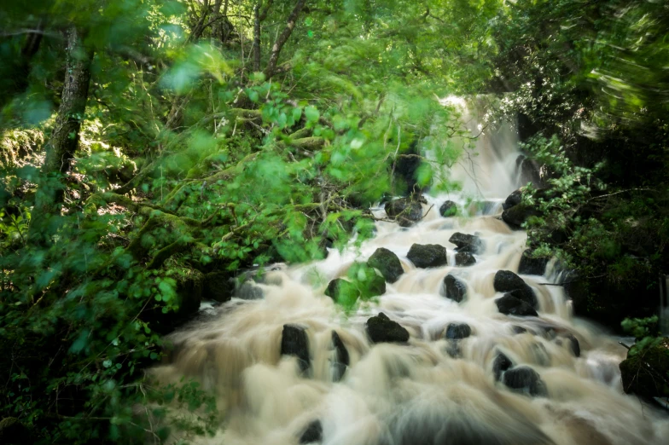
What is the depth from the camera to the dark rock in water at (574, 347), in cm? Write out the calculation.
Edge pixels: (570, 334), (579, 357)
Physical span across the view ≈ 39.8 cm
Apparent span = √((579 − 570)² + (357 − 334)²) = 25 px
Focal length ≈ 360 px
Distance = focal length × physical span / apparent span = 360 × 39.8 / 25 = 573.1 cm
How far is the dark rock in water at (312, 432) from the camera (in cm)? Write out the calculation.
Edge pixels: (312, 421), (312, 443)
Physical span across the view ≈ 26.6 cm
Apparent span = 443 − 421 = 22 px
Distance = focal length × physical span / apparent span = 360 × 26.6 / 22 = 435.3 cm
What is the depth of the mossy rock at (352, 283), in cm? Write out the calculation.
Edge pixels: (324, 293), (384, 278)
Physical span across the view ≈ 39.9 cm
Apparent span = √((384 − 324)² + (293 − 278)²) = 62 px
Distance = focal length × physical span / apparent span = 360 × 39.9 / 62 = 231.7 cm
